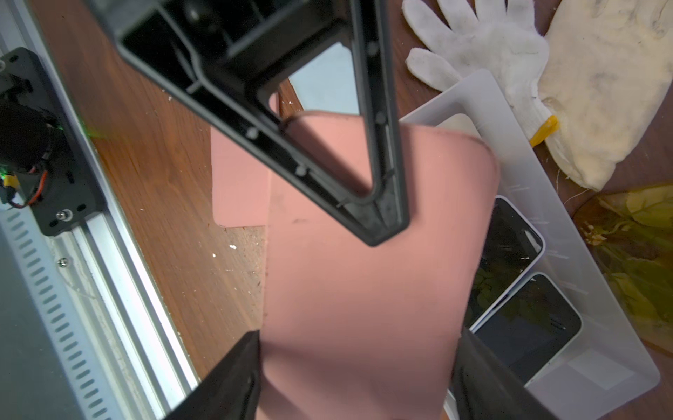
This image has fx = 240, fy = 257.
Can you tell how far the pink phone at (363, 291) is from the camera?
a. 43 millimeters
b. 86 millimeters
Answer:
b
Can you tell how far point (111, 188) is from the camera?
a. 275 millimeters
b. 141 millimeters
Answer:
a
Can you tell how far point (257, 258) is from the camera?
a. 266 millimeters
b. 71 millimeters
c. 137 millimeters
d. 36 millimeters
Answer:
a
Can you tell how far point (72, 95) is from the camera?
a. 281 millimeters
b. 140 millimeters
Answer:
a
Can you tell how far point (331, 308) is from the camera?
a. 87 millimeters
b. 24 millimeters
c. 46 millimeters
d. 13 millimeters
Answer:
a
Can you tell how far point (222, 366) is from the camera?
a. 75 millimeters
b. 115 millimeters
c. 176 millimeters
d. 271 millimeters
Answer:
a
